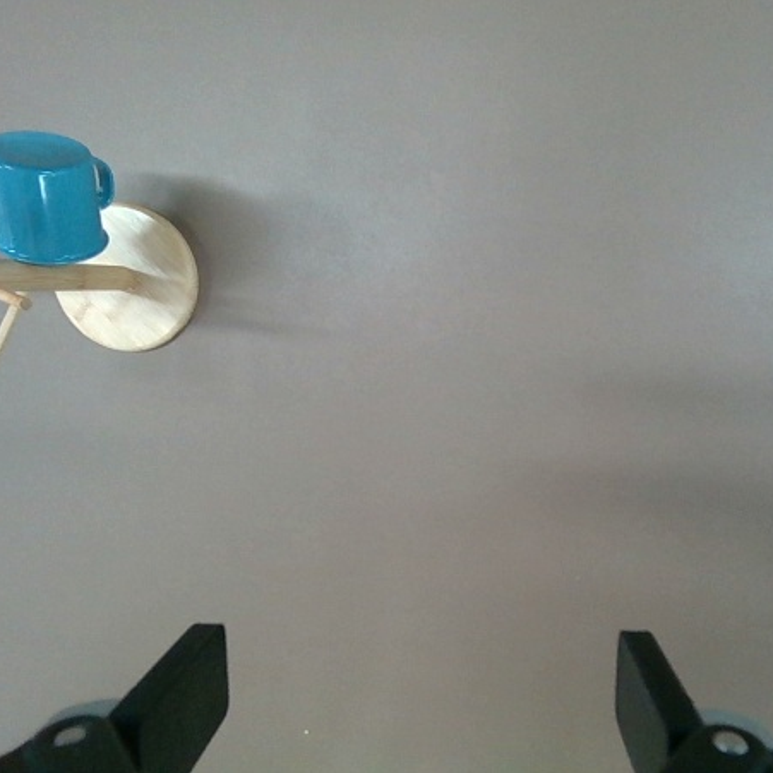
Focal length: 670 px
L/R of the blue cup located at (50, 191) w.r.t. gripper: left
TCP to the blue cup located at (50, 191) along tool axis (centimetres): 29.6
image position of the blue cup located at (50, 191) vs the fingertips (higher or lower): higher
